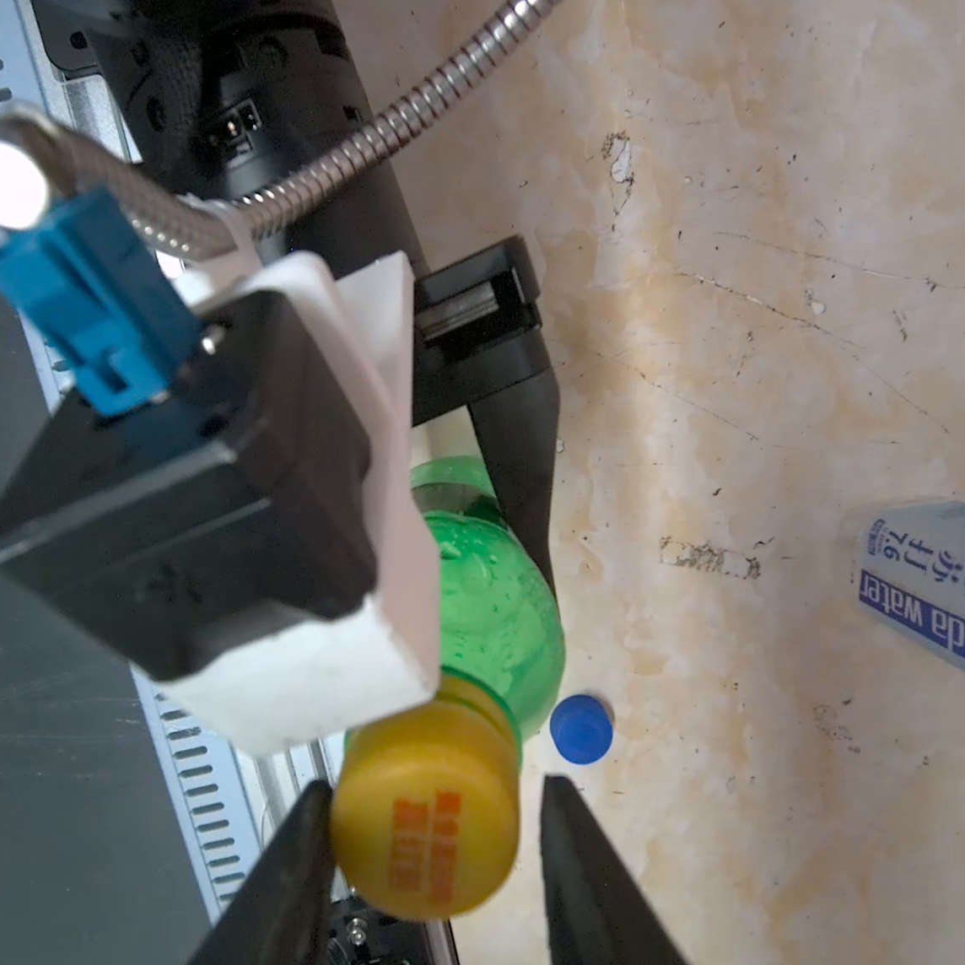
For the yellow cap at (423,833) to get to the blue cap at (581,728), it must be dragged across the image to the right.
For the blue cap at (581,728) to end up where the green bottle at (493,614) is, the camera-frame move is 2.5 inches to the left, 3.6 inches up and 7.3 inches back.
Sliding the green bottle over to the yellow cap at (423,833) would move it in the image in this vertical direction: down.
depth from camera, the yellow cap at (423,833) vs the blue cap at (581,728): closer
